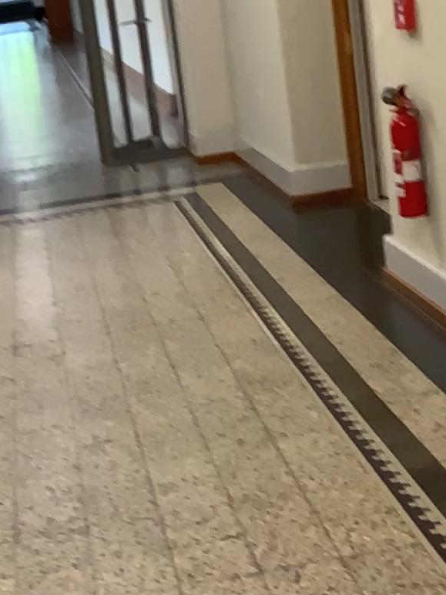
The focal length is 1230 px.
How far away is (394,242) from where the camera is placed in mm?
5029

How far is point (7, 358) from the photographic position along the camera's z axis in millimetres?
4930

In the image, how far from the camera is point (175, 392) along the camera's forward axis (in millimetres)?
4388

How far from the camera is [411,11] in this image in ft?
14.9

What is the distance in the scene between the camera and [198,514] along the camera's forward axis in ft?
11.2

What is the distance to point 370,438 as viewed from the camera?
3.81 m

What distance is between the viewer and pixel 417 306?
4.93 meters

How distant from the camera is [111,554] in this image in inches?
128
